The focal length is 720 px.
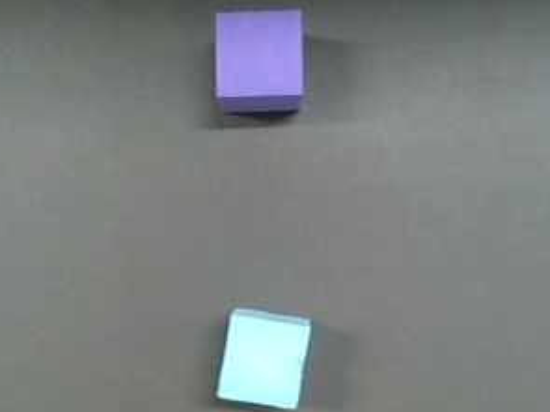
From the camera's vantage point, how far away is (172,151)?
58.5 cm

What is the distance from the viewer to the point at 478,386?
1.871ft

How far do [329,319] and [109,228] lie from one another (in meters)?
0.192

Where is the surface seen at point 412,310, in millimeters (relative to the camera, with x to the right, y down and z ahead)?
(110, 84, 575)

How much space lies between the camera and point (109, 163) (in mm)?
585

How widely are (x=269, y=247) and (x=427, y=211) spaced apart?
0.420 ft

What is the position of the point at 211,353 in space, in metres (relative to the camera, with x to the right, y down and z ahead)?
(-0.051, 0.120, 0.575)

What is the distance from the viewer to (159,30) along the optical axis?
1.939ft

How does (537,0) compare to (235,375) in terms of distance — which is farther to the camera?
(537,0)

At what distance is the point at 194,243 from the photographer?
580 mm

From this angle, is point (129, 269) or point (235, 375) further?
point (129, 269)

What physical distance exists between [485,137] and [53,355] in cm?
38.8

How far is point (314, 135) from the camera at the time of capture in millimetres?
585

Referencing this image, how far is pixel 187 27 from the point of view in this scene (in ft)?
1.939

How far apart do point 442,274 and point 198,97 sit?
240mm

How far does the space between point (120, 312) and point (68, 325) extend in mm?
45

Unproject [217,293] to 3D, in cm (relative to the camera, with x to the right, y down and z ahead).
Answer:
(-4.7, 7.1, 57.8)

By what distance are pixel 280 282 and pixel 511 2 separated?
28.1 cm

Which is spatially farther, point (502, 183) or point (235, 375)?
point (502, 183)

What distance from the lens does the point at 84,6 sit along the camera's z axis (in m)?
0.593

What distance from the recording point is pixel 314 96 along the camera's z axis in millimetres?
586
